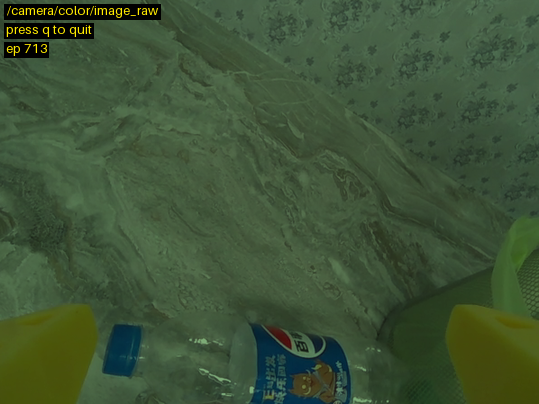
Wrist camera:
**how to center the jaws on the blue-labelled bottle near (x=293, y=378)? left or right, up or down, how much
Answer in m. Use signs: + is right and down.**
(0.016, 0.147)

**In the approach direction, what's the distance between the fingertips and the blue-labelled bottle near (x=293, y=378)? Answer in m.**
0.093

